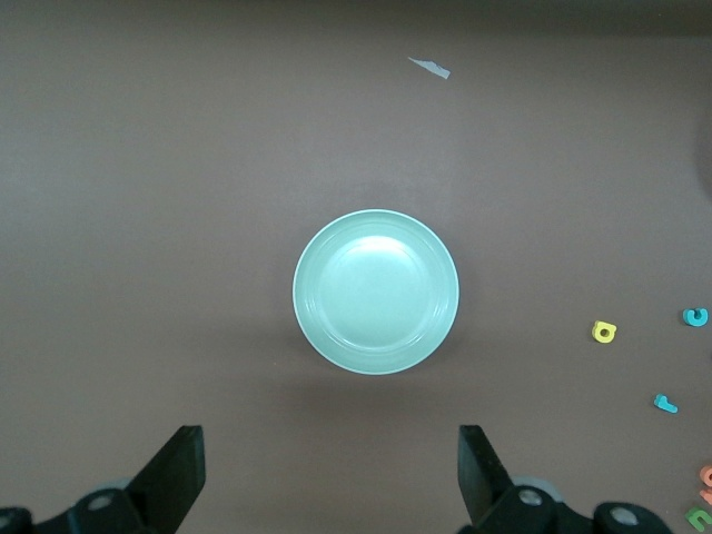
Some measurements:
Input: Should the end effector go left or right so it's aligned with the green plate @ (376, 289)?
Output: From what I can see, right.
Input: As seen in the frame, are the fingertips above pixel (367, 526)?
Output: Yes.
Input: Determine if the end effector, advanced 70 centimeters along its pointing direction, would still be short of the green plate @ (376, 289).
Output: no
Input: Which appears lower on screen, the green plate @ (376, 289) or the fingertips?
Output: In the picture, the fingertips appear lower than the green plate @ (376, 289).
